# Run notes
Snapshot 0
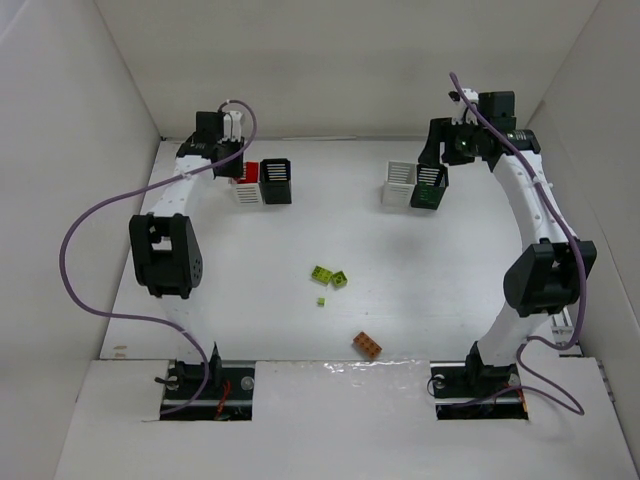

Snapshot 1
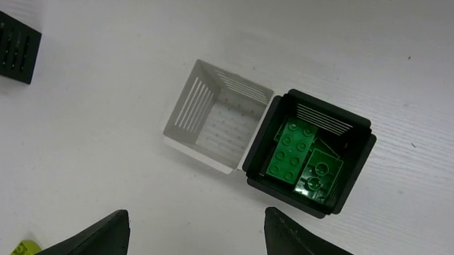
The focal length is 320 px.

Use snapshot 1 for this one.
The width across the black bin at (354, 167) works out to 3.4 inches.
